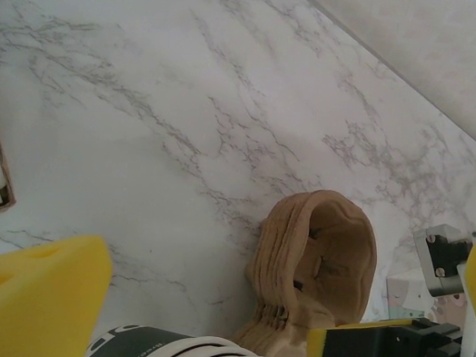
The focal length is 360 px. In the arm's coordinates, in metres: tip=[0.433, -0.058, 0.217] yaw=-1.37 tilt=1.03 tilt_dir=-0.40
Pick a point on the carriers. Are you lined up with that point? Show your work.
Carriers: pixel (314, 257)
Spot straight below the gripper: (83, 244)
Error right in the picture ~ 0.186 m
Error up in the picture ~ -0.009 m
Picture right, in the arm's axes = (cos(yaw), sin(yaw)) = (cos(-1.37), sin(-1.37)) = (0.199, -0.980)
Picture up, in the arm's axes = (-sin(yaw), cos(yaw)) = (0.980, 0.199)
Move = error right * picture right + error up * picture up = 0.186 * (0.199, -0.980) + (-0.009) * (0.980, 0.199) = (0.028, -0.184) m
New position = tip + move = (0.433, -0.058) + (0.028, -0.184) = (0.461, -0.242) m
Length of the move = sqrt(0.028**2 + (-0.184)**2) = 0.186 m
Lined up (within 0.02 m)? 0.186 >= 0.02, so no
